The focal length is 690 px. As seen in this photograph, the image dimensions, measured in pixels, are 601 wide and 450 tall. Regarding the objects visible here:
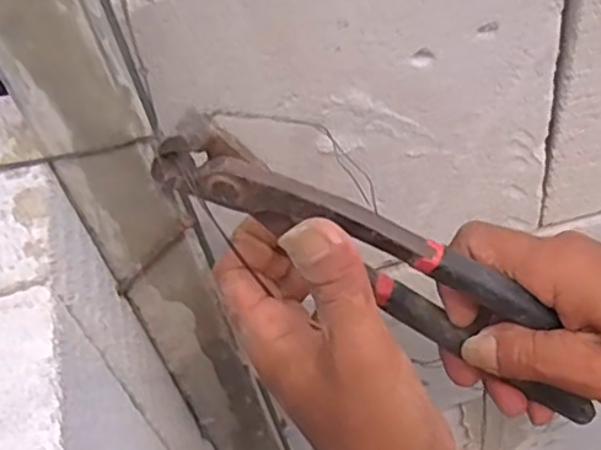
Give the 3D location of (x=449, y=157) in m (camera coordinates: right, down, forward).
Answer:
(0.085, -0.038, 0.391)

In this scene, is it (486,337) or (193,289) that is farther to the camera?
(193,289)

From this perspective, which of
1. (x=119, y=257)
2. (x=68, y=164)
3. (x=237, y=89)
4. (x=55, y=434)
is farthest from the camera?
(x=237, y=89)

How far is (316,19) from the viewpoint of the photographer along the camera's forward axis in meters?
0.327

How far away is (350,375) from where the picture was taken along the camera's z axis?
0.237m

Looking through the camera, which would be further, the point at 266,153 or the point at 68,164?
the point at 266,153

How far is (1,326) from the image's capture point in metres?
0.208

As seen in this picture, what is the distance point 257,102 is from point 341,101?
41 mm

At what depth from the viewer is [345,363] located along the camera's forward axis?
9.29 inches

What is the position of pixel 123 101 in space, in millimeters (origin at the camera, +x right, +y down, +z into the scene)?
(-56, -39, 247)

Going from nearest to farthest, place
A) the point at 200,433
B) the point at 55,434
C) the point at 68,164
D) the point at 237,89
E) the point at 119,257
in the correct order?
1. the point at 55,434
2. the point at 68,164
3. the point at 119,257
4. the point at 237,89
5. the point at 200,433

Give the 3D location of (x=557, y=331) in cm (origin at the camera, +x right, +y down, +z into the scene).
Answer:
(9.9, 4.1, 25.3)

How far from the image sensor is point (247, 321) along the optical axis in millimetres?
271

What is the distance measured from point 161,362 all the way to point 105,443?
124 mm

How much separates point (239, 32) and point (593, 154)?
0.227 metres

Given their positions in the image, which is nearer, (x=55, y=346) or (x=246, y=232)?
(x=55, y=346)

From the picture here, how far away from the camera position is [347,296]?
23.5cm

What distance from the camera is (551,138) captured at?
39.8cm

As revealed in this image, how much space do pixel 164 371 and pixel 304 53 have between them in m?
0.164

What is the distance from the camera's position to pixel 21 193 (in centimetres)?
24.4

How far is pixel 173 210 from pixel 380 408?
112mm

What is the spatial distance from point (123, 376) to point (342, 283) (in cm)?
9.3

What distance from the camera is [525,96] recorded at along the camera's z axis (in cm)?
37.2
